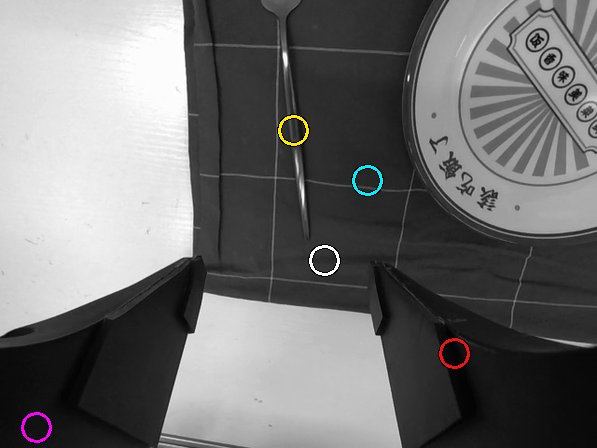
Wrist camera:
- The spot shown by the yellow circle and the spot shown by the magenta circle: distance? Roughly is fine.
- 22 cm
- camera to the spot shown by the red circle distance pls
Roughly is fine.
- 7 cm
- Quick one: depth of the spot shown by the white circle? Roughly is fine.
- 30 cm
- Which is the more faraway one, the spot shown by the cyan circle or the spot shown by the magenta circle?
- The spot shown by the cyan circle
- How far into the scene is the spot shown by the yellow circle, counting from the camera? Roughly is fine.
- 25 cm
